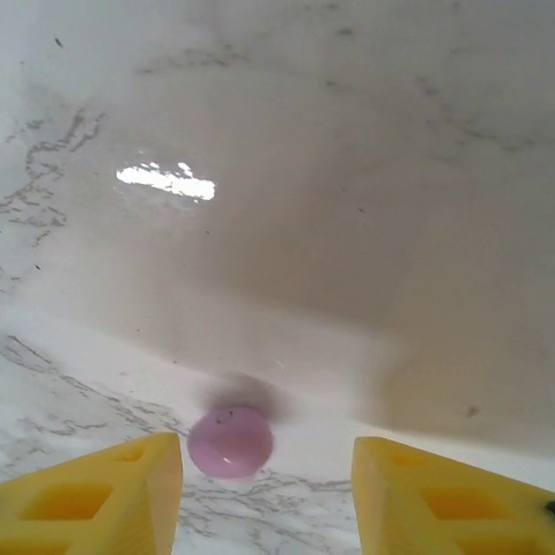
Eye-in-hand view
1. The marble table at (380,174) is how far from the pink earbud at (230,441)? Measure in cm. Roughly is fine. Return JSON.
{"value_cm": 7}
2. How wide is the pink earbud, so I know how far to open the claw? Measure in cm. Roughly is fine. Return JSON.
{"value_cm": 2}
3. Which of these is closer to the viewer: the marble table or the pink earbud? Return JSON.
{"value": "marble table"}
